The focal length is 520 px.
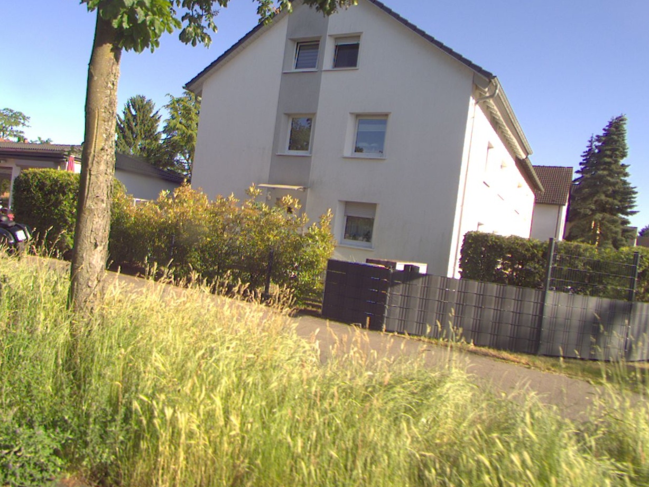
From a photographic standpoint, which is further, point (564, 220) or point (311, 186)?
point (564, 220)

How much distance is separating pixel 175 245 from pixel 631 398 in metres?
8.61

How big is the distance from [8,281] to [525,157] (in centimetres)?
2408

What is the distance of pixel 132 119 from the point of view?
2718 inches

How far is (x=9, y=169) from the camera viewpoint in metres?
21.7

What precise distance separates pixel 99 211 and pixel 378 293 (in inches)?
227

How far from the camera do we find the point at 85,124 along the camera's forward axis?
423 centimetres

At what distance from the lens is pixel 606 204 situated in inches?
1895

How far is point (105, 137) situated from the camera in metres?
4.28

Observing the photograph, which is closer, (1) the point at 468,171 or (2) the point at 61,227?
(2) the point at 61,227

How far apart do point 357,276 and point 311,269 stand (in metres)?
1.07

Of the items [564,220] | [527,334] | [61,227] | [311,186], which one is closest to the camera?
[527,334]

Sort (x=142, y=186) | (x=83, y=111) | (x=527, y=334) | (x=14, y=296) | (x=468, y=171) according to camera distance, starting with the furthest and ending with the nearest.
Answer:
1. (x=142, y=186)
2. (x=468, y=171)
3. (x=527, y=334)
4. (x=14, y=296)
5. (x=83, y=111)

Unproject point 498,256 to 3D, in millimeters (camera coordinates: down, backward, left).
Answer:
(320, -13821, -4307)

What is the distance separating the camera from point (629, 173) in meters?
48.4

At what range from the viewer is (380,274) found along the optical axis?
9.19 m

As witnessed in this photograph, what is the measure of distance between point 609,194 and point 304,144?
121ft

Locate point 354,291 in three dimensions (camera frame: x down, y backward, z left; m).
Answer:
(0.82, -9.36, -0.51)

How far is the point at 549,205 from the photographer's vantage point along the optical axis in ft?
140

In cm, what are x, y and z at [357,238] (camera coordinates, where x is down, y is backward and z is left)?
(-17, -1764, -104)

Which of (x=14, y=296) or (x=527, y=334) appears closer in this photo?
(x=14, y=296)

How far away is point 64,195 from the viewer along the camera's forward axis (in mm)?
12403

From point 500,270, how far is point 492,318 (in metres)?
5.23
